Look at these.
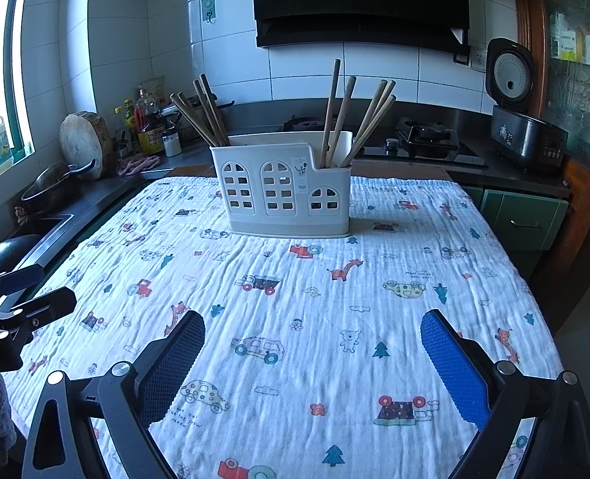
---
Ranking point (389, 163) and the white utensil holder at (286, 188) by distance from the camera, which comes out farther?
point (389, 163)
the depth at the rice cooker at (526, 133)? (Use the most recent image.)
0.588 m
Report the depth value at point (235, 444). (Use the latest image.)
0.165 m
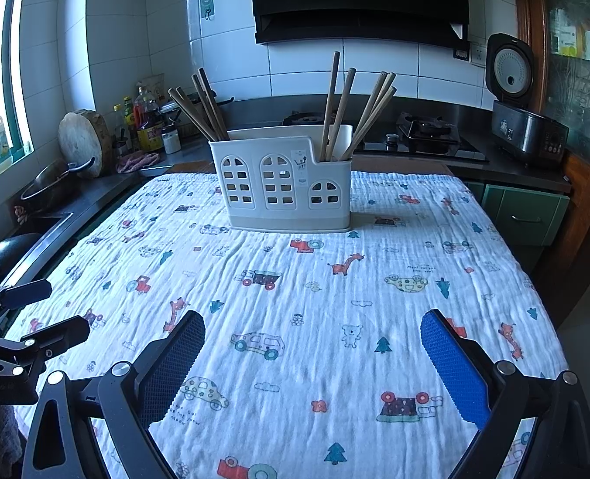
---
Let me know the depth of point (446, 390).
0.176 m
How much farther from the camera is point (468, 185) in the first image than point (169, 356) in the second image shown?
0.566 m
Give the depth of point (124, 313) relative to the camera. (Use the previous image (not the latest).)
0.288 m
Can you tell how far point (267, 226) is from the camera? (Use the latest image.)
0.397 m
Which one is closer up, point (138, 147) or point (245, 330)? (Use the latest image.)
point (245, 330)
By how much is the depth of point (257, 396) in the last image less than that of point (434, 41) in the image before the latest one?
0.554 m
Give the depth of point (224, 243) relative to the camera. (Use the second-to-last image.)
0.401 m
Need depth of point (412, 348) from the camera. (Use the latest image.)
0.218 m
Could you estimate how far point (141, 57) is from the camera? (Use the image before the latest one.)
0.949 m
